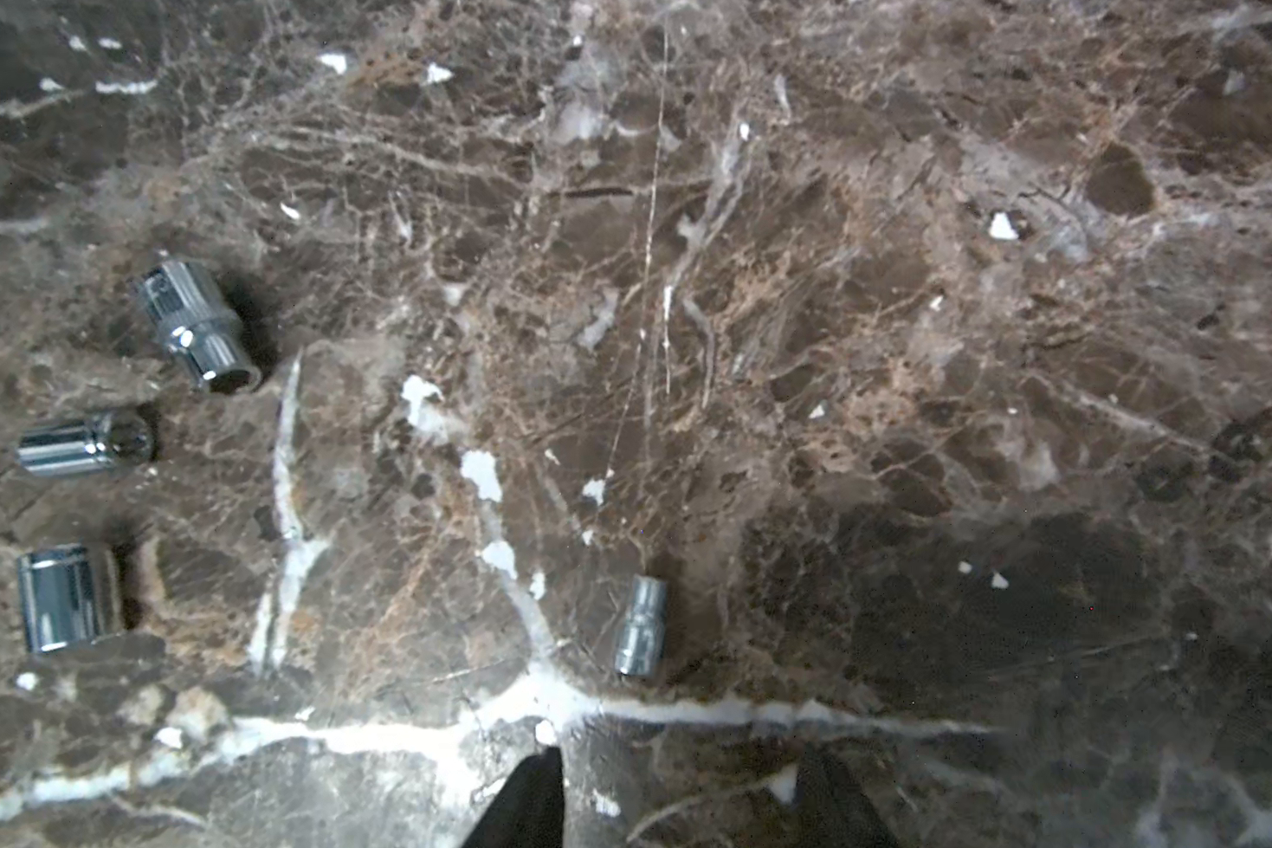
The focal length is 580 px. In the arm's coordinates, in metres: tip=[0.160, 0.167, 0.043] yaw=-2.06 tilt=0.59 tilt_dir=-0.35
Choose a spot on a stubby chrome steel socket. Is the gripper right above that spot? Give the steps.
Stubby chrome steel socket: pixel (197, 326)
Going straight down, the gripper lands at: (690, 700)
Gap right in the picture ≈ -0.115 m
Gap up in the picture ≈ 0.079 m
Picture right, in the arm's axes = (cos(yaw), sin(yaw)) = (cos(-2.06), sin(-2.06)) = (-0.470, -0.883)
Picture up, in the arm's axes = (-sin(yaw), cos(yaw)) = (0.883, -0.470)
Move = gap right * picture right + gap up * picture up = -0.115 * (-0.470, -0.883) + 0.079 * (0.883, -0.470) = (0.124, 0.064) m
Target = tip + move = (0.160, 0.167) + (0.124, 0.064) = (0.284, 0.231) m
Distance to move = sqrt(0.124^2 + 0.064^2) = 0.140 m
Lined up (within 0.02 m)? 0.140 >= 0.02, so no
